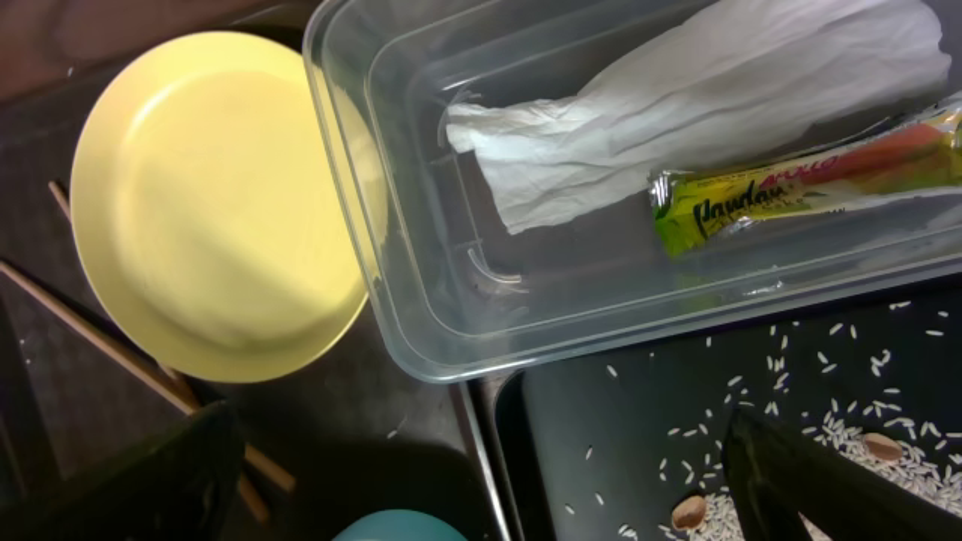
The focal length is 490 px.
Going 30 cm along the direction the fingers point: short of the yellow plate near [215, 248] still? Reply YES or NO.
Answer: NO
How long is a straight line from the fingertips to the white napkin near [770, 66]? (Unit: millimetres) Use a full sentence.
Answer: Distance from the claw tips to the white napkin near [770, 66] is estimated at 213 mm.
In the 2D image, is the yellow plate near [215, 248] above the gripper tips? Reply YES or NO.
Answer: YES.
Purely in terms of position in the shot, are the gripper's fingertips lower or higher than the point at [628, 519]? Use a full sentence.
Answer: In the shot, the gripper's fingertips appear higher than the point at [628, 519].
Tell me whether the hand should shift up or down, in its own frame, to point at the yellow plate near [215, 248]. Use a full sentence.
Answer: In the end effector's frame, pointing straight at the yellow plate near [215, 248] requires the gripper to move down.
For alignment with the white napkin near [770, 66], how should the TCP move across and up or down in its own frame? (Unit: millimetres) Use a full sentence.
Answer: The alignment correction needed for the white napkin near [770, 66] in gripper coordinates is 127 mm to the right and 64 mm up.
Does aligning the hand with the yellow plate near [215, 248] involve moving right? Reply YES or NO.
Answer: NO
